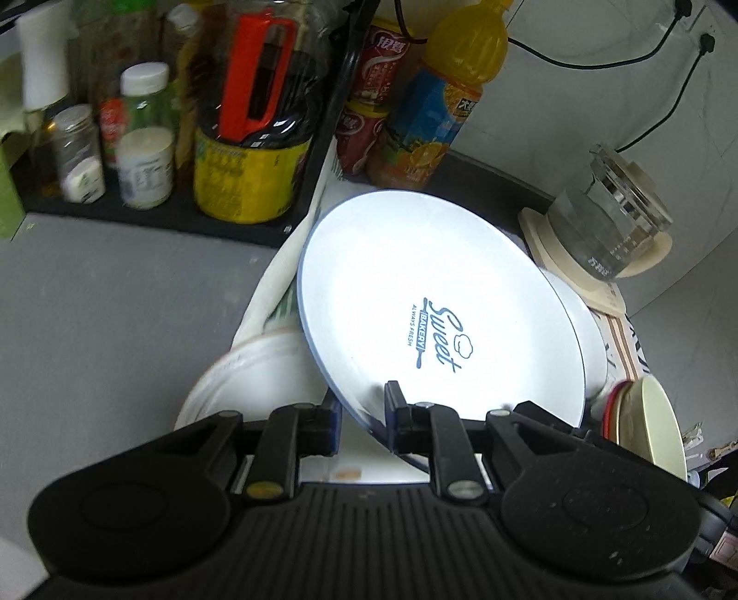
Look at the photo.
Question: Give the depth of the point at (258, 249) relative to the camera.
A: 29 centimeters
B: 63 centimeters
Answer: A

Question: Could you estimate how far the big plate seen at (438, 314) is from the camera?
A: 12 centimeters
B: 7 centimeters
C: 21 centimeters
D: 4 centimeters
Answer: C

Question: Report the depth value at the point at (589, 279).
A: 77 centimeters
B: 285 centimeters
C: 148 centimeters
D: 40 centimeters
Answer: D

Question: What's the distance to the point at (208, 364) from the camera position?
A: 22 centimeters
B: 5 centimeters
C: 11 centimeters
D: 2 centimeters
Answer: A

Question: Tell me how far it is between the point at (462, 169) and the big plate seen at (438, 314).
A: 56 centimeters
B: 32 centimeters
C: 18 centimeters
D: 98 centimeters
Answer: B

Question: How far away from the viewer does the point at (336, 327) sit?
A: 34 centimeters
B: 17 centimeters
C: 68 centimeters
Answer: B

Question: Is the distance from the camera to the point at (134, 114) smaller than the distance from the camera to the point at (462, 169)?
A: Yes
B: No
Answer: A

